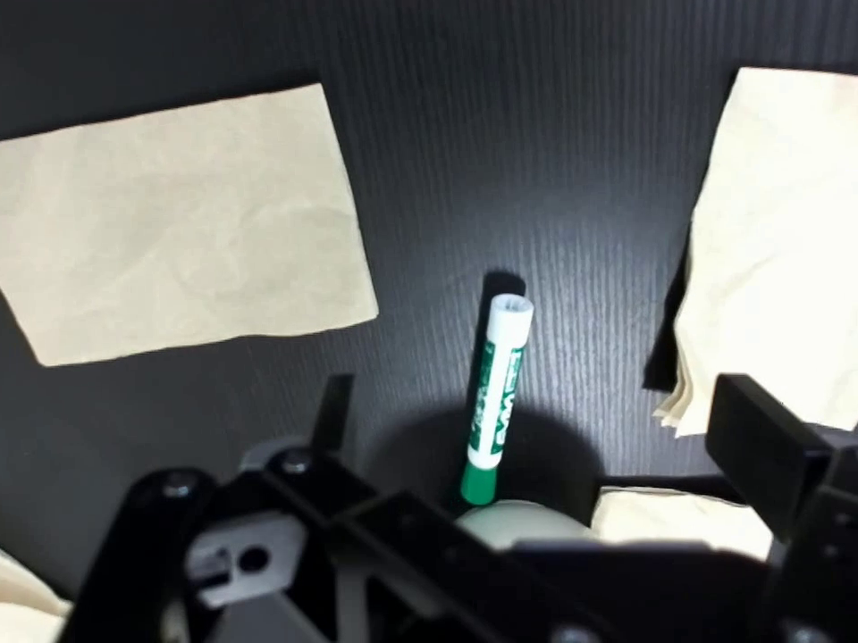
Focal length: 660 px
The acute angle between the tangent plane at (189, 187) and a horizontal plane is 1°.
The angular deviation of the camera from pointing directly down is 31°.
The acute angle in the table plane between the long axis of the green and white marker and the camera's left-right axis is 84°.
